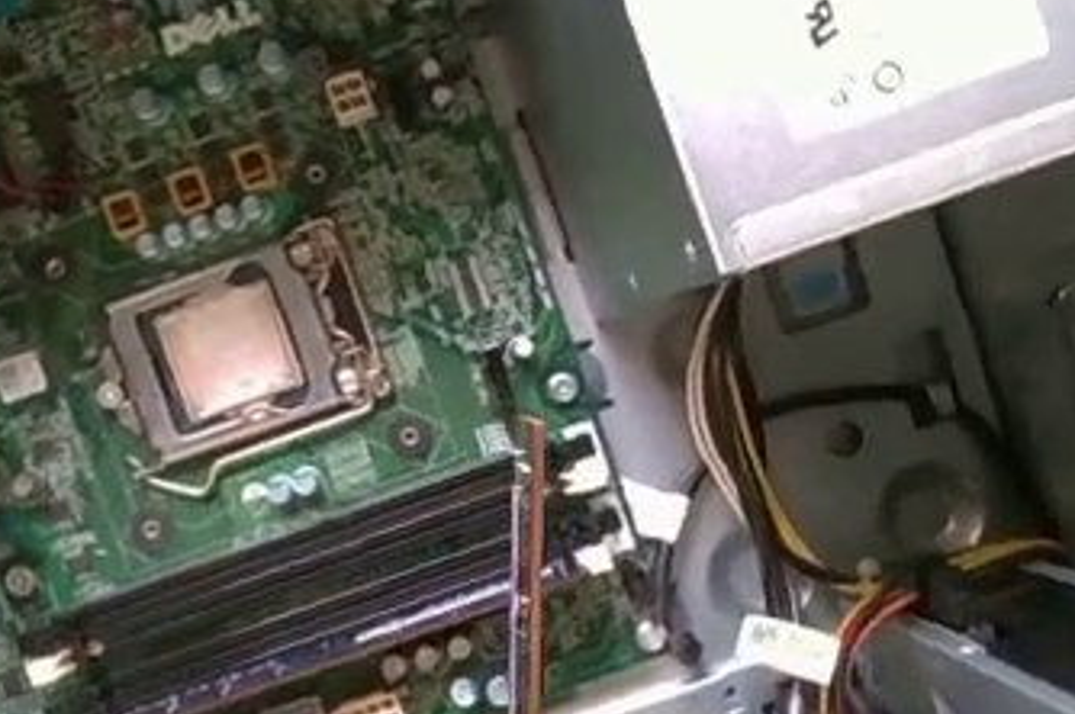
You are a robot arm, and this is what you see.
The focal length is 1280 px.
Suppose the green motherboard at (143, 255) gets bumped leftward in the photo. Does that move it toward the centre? No
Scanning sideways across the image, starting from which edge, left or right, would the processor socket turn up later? Right
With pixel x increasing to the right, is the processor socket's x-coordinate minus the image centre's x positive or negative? Negative
